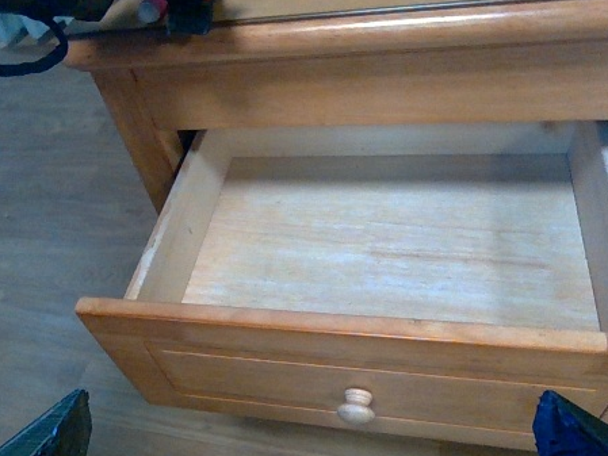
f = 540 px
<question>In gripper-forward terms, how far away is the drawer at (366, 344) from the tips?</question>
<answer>about 17.7 cm</answer>
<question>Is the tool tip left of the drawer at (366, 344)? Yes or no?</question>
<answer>yes</answer>
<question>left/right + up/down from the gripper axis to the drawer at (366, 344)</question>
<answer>right by 5.4 cm, then down by 11.7 cm</answer>
